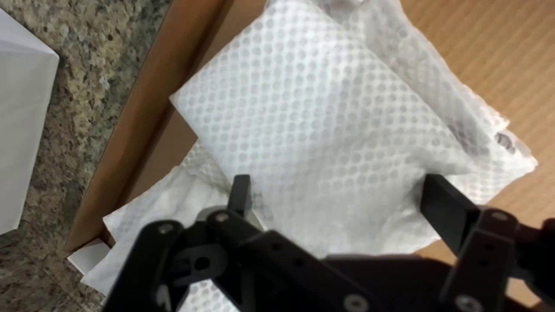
The z-distance from the camera to the surface at (x=151, y=167) is 0.29m.
The distance of the surface at (x=151, y=167) from the top towel seen at (x=321, y=108) is about 0.19m.
From the viewpoint of this photo, the surface at (x=239, y=105) is 0.17m away.
